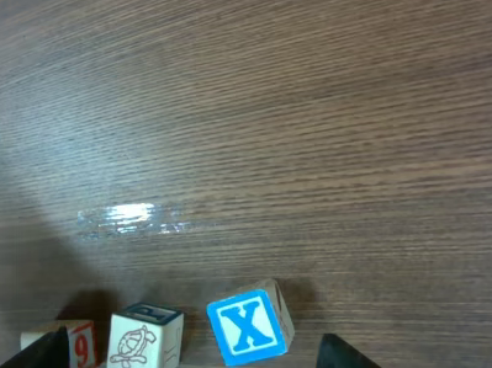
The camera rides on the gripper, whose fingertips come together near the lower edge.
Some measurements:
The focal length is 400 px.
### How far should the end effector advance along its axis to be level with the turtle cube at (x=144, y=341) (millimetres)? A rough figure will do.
79 millimeters

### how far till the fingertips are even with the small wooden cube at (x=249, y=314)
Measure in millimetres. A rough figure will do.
70 millimeters

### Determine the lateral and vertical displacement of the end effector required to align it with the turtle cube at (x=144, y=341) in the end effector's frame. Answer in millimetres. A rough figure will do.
24 millimeters left and 71 millimeters down

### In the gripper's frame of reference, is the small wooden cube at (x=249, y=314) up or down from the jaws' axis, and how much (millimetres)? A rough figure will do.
46 millimeters down

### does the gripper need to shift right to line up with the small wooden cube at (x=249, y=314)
yep

